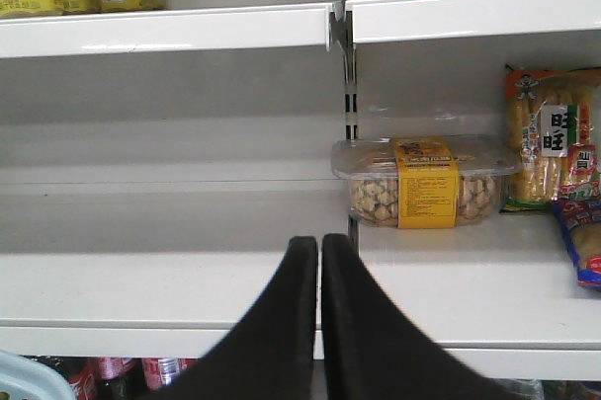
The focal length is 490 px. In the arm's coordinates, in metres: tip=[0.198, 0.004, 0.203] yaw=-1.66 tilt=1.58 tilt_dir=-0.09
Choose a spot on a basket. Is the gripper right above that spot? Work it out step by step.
Basket: at (27, 379)
Spot straight below the gripper: below the picture
Error right in the picture ≈ -0.213 m
Error up in the picture ≈ 0.173 m
Picture right, in the arm's axes = (cos(yaw), sin(yaw)) = (cos(-1.66), sin(-1.66)) = (-0.089, -0.996)
Picture up, in the arm's axes = (-sin(yaw), cos(yaw)) = (0.996, -0.089)
Move = error right × picture right + error up × picture up = -0.213 × (-0.089, -0.996) + 0.173 × (0.996, -0.089) = (0.191, 0.197) m
Target = tip + move = (0.198, 0.004) + (0.191, 0.197) = (0.389, 0.201) m
Length of the move = √(0.191² + 0.197²) = 0.274 m
Lined up (within 0.02 m)? 0.274 ≥ 0.02, so no
